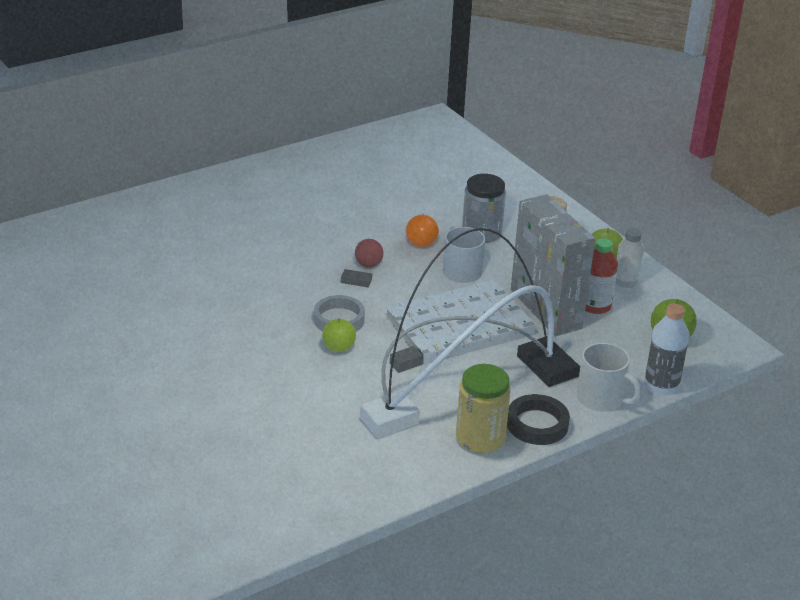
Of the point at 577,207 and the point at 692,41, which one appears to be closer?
the point at 577,207

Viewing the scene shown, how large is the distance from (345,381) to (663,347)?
21.99 inches

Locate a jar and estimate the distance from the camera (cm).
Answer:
[483,408], 234.3 cm

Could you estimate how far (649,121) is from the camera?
4853 millimetres

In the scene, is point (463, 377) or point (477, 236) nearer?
point (463, 377)

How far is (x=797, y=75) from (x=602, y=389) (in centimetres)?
197.8

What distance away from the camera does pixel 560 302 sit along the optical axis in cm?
263.4

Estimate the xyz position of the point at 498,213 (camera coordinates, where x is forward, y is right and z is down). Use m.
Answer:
(2.894, 0.198, -0.174)

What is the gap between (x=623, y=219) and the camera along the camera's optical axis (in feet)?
14.235

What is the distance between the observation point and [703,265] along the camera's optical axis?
4.152 m

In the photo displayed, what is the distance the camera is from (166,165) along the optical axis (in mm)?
3071

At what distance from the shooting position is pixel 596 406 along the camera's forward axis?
250.2 centimetres

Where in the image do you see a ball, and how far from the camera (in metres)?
(369, 253), 2.803 metres

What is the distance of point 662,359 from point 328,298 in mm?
634

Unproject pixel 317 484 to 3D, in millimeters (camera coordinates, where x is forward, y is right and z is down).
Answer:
(2328, -133, 298)

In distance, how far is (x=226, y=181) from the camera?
308.6 centimetres

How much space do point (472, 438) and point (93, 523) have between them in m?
0.626

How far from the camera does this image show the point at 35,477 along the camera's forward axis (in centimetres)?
231.6

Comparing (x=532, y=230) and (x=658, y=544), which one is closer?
(x=532, y=230)
